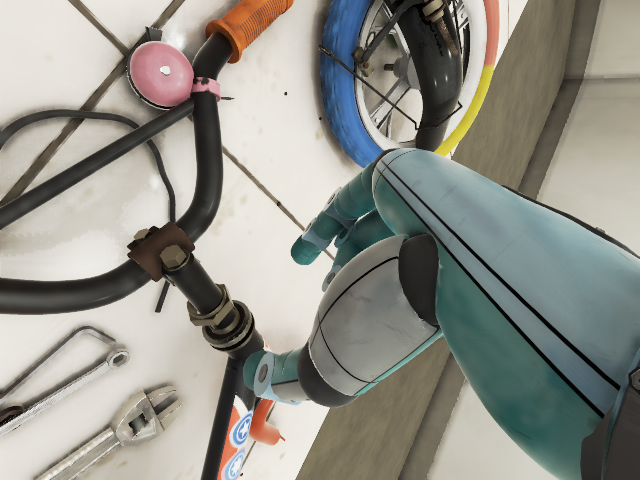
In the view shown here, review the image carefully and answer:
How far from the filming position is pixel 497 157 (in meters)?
1.12

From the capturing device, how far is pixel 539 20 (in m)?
1.06

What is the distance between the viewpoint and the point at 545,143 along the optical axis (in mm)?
1636

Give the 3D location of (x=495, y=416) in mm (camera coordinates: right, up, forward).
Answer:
(37, -37, 67)

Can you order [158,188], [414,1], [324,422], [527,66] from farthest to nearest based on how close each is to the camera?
[527,66]
[324,422]
[414,1]
[158,188]

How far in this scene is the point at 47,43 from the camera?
0.20 metres

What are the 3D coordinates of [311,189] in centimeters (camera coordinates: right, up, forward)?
(-1.1, 6.6, 41.8)

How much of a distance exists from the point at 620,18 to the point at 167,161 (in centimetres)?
208.0

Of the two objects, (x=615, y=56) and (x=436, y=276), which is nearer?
(x=436, y=276)

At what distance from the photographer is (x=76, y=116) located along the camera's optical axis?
0.21 m

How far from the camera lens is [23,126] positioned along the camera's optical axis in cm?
18.9

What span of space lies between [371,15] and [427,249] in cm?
35.6

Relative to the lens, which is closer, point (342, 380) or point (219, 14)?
point (342, 380)

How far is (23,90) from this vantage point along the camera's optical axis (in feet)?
0.64

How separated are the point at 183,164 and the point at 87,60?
0.09 m

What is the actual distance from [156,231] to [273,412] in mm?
383

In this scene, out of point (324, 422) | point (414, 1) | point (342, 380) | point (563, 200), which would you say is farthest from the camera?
point (563, 200)

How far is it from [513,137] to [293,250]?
131.6 cm

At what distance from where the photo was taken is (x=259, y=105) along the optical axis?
324 mm

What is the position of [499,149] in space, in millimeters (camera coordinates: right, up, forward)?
(621, 313, 1108)

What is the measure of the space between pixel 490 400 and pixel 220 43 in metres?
0.28

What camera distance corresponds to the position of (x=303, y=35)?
0.34 meters

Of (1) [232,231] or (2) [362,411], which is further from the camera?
(2) [362,411]
